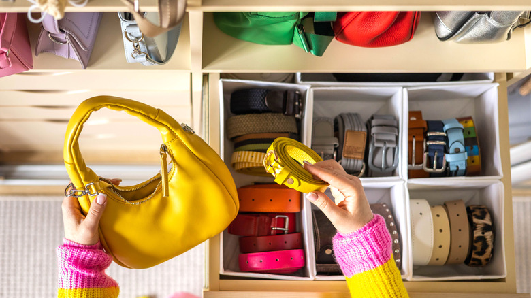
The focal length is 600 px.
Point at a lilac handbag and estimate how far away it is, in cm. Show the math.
Position in the image: (69, 35)
Opposite edges: (37, 44), (97, 28)
Apparent size = sqrt((97 - 37)^2 + (44 - 28)^2) = 62 px
Physical size: about 11.5 cm
Depth = focal length * physical size / apparent size = 600 * 11.5 / 62 = 111.3 cm
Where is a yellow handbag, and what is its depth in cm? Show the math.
Position in the image: (157, 198)
Opposite edges: (67, 128), (217, 233)
Apparent size = sqrt((217 - 67)^2 + (233 - 128)^2) = 183 px
Physical size: about 33.5 cm
Depth = focal length * physical size / apparent size = 600 * 33.5 / 183 = 109.8 cm
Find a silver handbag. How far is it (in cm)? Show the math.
Position in the image: (477, 26)
Opposite edges: (435, 28), (527, 22)
Apparent size = sqrt((527 - 435)^2 + (28 - 22)^2) = 92 px
Physical size: about 17.6 cm
Depth = focal length * physical size / apparent size = 600 * 17.6 / 92 = 114.8 cm
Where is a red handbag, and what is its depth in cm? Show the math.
Position in the image: (376, 28)
Opposite edges: (333, 29), (418, 24)
Apparent size = sqrt((418 - 333)^2 + (29 - 24)^2) = 85 px
Physical size: about 16.3 cm
Depth = focal length * physical size / apparent size = 600 * 16.3 / 85 = 115.1 cm
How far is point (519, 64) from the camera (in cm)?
122.7
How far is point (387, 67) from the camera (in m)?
1.22
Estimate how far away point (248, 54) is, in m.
1.22
